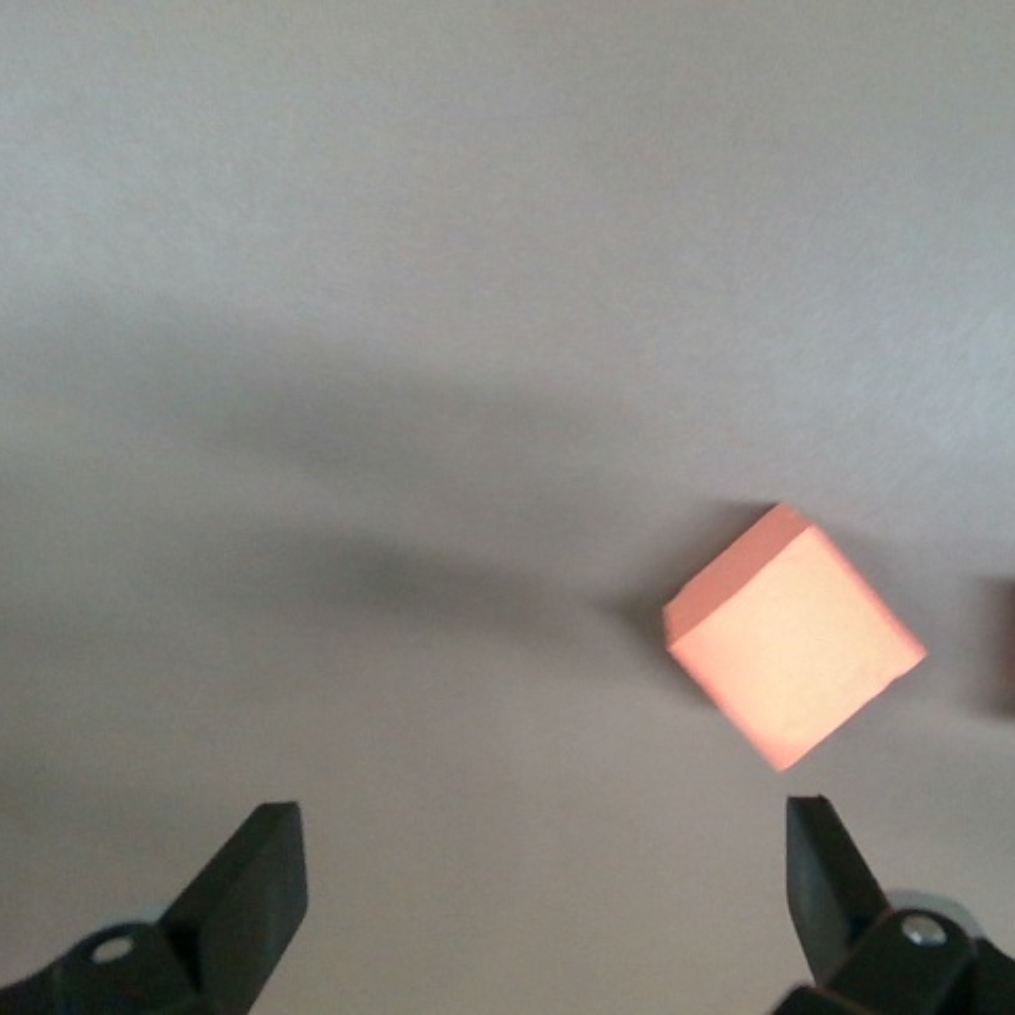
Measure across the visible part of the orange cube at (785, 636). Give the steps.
Real span ≈ 6.3 cm
Edges: (713, 700), (858, 574)
Apparent span = √((858 − 713)² + (700 − 574)²) = 192 px
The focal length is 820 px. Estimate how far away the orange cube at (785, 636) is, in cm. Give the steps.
Depth = focal length × real span ÷ apparent span = 820 × 6.3 ÷ 192 = 26.9 cm
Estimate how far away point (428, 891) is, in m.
0.354
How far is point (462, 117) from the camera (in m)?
0.305
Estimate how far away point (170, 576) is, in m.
0.338
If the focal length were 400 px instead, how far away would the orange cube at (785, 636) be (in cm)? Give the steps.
Depth = focal length × real span ÷ apparent span = 400 × 6.3 ÷ 192 = 13.1 cm
